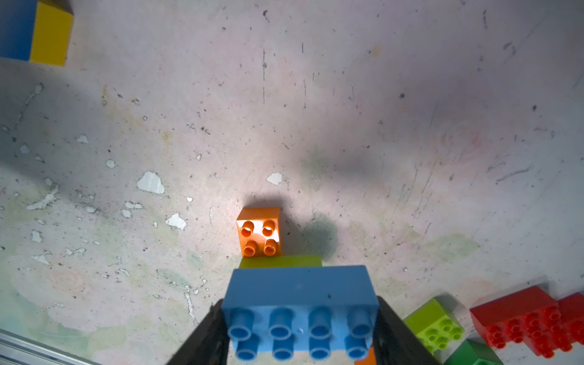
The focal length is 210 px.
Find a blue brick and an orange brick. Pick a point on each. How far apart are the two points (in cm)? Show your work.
Blue brick: at (290, 309), depth ≈ 7.9 cm
Orange brick: at (258, 221), depth ≈ 14.3 cm
Offset across the image ≈ 3.2 cm
Depth offset = 14.3 − 7.9 = 6.4 cm
Total distance = √(offset across the image² + depth offset²) = √(3.2² + 6.4²) = 7.2 cm
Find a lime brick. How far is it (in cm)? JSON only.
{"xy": [432, 323], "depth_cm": 19.2}
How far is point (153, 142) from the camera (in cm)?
15.9
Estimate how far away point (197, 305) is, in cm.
21.2
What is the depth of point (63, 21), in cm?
13.0
